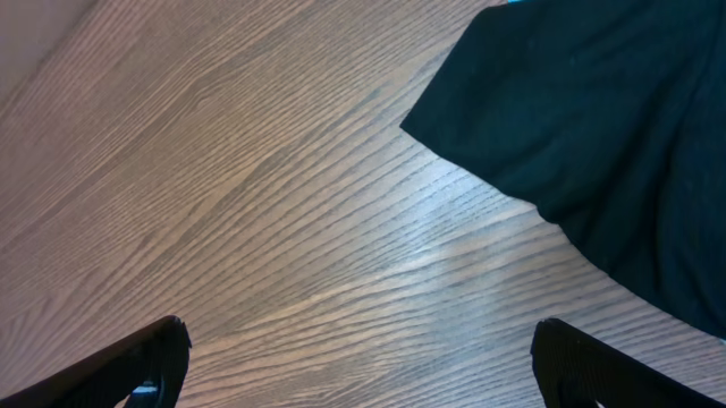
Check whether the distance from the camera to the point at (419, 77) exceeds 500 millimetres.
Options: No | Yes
No
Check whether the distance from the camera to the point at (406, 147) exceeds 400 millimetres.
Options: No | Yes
No
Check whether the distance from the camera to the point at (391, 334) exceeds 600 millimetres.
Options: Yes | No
No
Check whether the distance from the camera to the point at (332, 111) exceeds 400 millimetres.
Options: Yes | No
No
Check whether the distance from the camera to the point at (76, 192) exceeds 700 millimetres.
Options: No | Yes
No
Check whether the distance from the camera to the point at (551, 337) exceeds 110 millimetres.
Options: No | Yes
No
